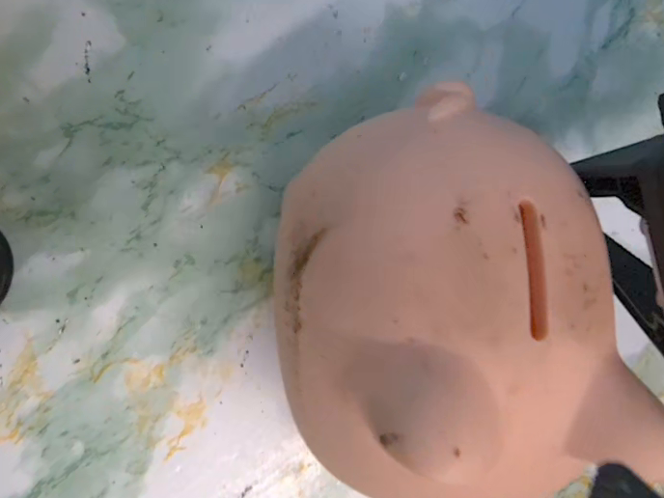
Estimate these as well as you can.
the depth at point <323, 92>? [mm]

~259 millimeters

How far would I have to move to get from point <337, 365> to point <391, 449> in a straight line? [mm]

~21 millimeters

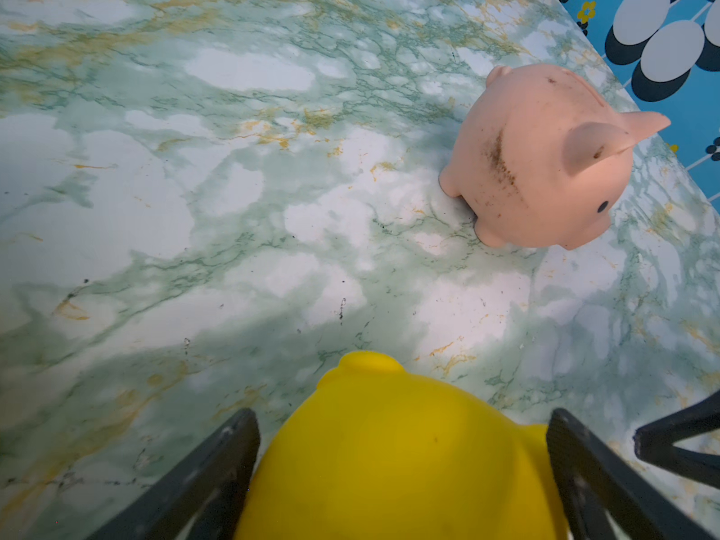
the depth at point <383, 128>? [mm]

~231 millimeters

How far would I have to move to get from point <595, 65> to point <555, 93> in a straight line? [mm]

~407 millimeters

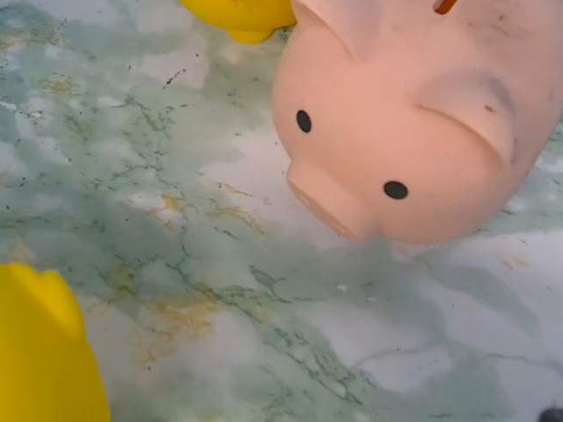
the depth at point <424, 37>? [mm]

~179 millimeters

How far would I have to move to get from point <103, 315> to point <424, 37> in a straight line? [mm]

~173 millimeters

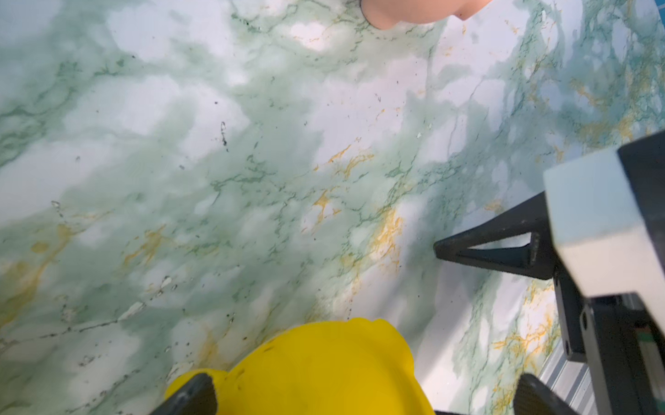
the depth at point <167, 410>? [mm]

~81 millimeters

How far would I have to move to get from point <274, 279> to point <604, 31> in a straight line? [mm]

~430 millimeters

